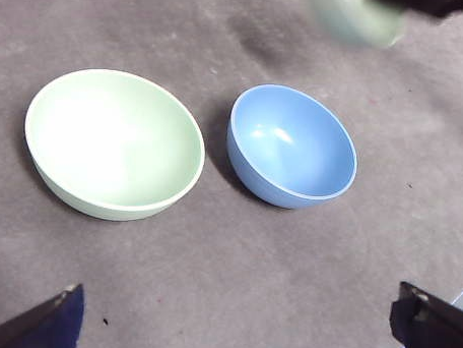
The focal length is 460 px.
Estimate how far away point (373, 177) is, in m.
0.548
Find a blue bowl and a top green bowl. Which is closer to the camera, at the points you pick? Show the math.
Blue bowl: pixel (290, 150), depth ≈ 49.7 cm
Top green bowl: pixel (117, 147), depth ≈ 41.6 cm
Depths: 41.6 < 49.7
Answer: top green bowl
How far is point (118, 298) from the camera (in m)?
0.354
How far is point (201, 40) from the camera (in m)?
0.553
